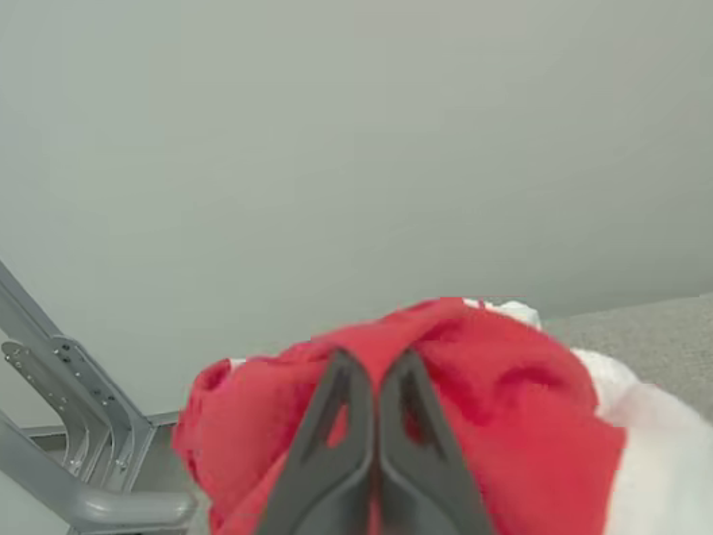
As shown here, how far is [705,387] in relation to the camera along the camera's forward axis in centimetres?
29.2

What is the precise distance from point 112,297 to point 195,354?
4.39 inches

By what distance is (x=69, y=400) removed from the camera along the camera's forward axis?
774mm

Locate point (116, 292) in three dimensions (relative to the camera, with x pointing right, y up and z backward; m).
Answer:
(-0.257, -0.027, -0.703)

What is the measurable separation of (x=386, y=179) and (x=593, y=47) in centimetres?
19.4

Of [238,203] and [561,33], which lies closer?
[561,33]

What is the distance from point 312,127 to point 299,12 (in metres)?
0.09

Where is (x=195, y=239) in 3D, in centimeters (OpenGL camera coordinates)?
(-15.9, 2.6, -65.4)

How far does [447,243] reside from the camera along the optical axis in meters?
0.64

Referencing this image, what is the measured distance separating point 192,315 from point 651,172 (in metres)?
0.47

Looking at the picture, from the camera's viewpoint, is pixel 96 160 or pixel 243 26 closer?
pixel 243 26

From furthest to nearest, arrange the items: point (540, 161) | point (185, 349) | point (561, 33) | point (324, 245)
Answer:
point (185, 349) → point (324, 245) → point (540, 161) → point (561, 33)

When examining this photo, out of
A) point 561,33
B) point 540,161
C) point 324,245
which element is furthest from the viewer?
point 324,245

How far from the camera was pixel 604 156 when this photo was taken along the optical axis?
0.57 metres

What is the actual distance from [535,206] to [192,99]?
314 millimetres

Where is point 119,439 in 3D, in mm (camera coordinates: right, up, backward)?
(-302, -219, -819)

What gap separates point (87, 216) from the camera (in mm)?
646

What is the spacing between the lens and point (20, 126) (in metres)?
0.59

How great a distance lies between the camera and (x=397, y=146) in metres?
0.58

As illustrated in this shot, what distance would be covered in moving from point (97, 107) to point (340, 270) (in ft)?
0.87

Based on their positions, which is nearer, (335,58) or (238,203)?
(335,58)

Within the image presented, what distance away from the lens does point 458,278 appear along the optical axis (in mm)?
659

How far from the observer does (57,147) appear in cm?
60.2
